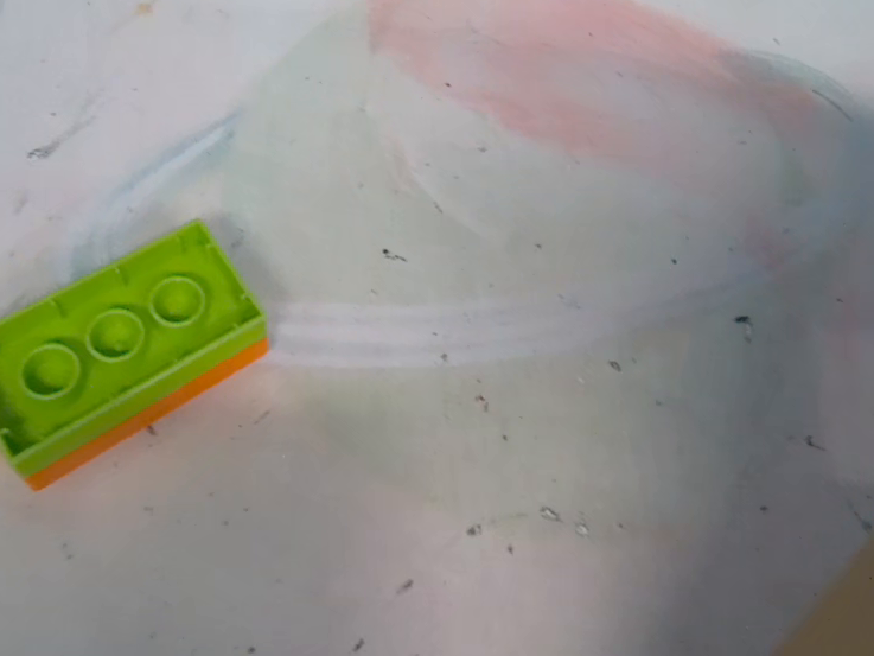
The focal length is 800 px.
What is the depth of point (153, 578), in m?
0.192
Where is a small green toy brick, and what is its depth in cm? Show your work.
Location: (152, 330)
Edge pixels: (74, 283), (155, 419)
Span in pixels = sqrt((155 - 74)^2 + (419 - 283)^2) = 158 px
Actual span: about 3.6 cm
Depth = focal length * actual span / span in pixels = 800 * 3.6 / 158 = 18.2 cm
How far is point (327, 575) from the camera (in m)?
0.199
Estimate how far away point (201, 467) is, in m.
0.205
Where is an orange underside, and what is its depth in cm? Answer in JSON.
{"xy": [42, 478], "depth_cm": 18.7}
